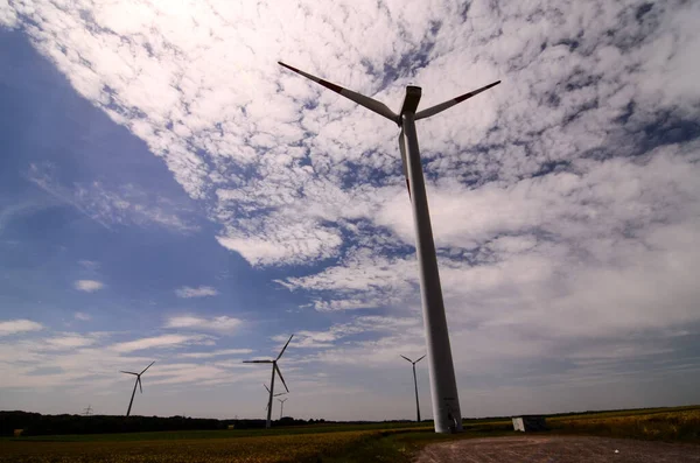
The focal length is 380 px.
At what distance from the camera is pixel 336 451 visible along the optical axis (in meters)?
26.8

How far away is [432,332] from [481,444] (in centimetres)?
1621

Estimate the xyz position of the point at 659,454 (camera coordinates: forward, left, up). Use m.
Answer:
(16.98, -13.98, -10.06)

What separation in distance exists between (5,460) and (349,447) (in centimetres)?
2413

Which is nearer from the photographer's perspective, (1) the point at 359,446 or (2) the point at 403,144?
(1) the point at 359,446

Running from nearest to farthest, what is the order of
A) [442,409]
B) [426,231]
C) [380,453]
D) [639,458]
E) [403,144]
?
[639,458], [380,453], [442,409], [426,231], [403,144]

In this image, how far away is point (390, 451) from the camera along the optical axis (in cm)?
2589

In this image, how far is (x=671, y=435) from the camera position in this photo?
22.9m

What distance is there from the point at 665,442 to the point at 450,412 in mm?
20072

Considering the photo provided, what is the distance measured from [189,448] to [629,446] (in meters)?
32.7

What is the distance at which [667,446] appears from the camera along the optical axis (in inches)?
765

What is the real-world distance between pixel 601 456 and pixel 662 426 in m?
14.2

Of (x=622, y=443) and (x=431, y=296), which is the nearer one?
(x=622, y=443)

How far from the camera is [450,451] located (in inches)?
891

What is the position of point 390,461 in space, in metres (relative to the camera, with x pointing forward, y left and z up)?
(20.58, -2.20, -12.57)

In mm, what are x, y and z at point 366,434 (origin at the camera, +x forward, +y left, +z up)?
(47094, -2118, -25410)

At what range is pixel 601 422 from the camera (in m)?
37.4

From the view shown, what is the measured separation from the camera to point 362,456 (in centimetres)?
2441

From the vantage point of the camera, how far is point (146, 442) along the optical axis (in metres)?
48.5

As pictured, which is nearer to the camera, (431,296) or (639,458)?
(639,458)

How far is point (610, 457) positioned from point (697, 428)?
12.1m

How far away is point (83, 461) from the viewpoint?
24.1 metres

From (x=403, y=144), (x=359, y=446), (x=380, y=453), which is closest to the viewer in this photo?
(x=380, y=453)
